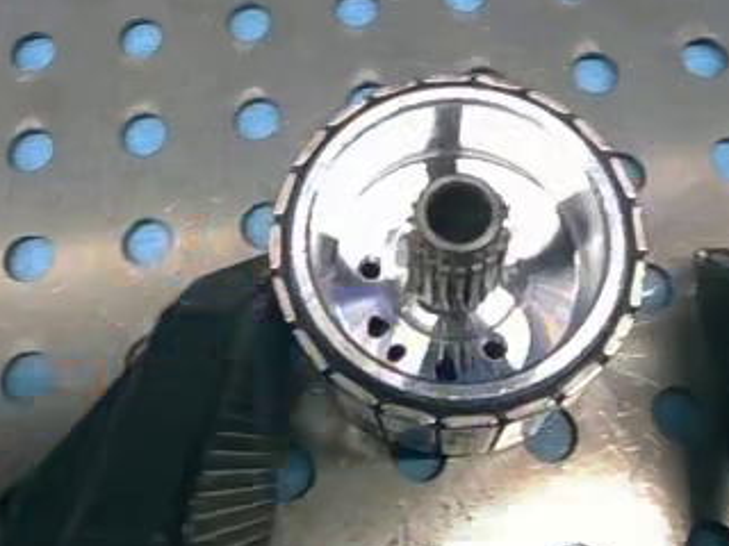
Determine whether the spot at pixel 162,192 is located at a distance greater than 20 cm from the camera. no
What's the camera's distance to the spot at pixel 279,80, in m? Its depth is about 0.123 m.
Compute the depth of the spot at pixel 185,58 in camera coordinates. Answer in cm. Its depth is about 12.4 cm.
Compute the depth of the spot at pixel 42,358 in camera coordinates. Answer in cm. It's about 11.1 cm away.
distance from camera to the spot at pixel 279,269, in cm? It's about 9.2 cm away.
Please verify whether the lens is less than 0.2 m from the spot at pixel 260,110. yes
